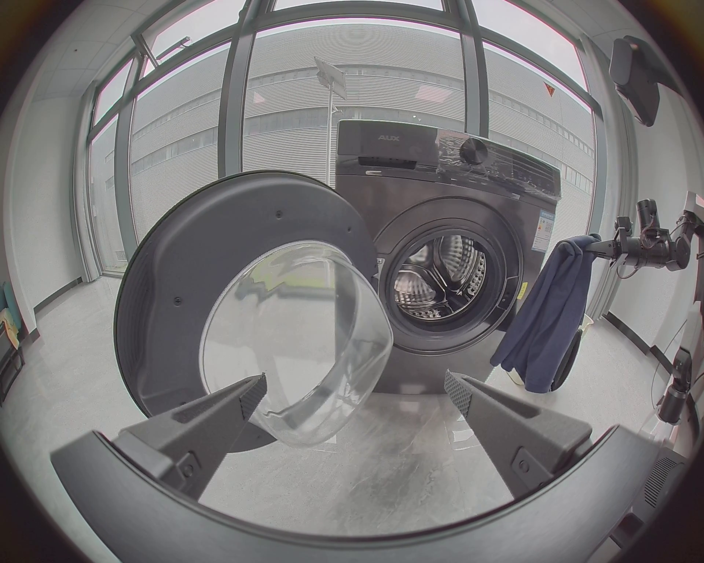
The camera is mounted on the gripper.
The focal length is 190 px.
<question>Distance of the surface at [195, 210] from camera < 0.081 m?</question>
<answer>No.</answer>
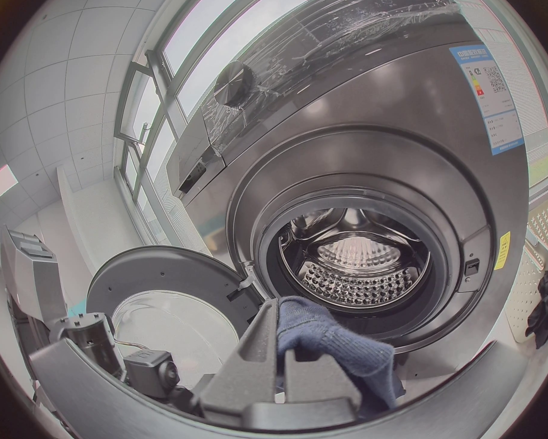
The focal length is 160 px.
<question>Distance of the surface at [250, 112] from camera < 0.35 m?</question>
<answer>Yes.</answer>
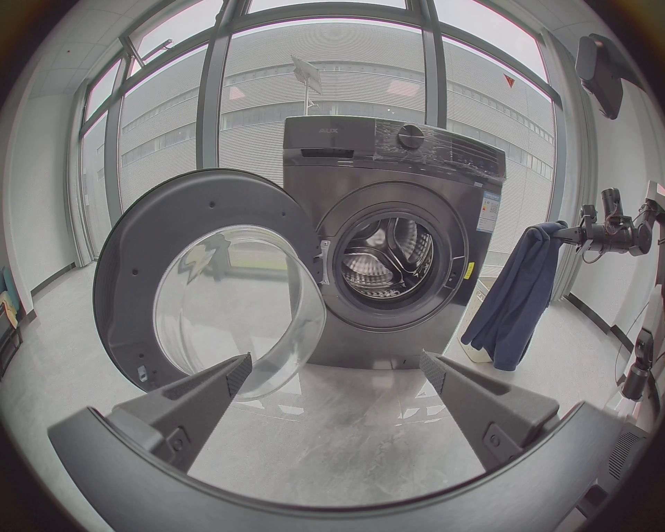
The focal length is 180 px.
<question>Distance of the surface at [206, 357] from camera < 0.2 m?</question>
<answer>No.</answer>
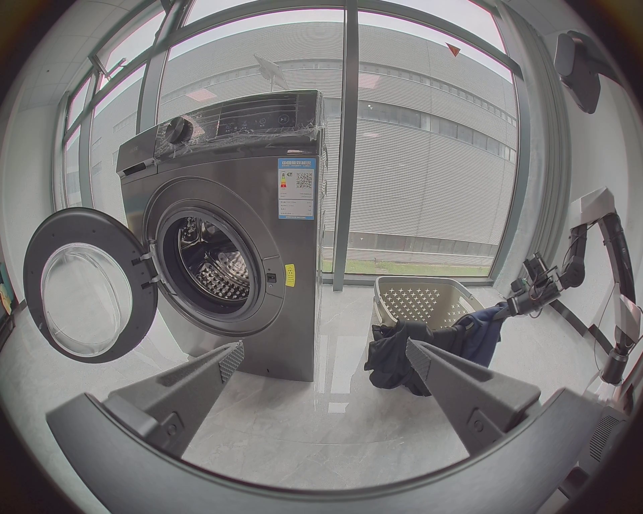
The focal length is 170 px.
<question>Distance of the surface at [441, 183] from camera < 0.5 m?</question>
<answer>No.</answer>
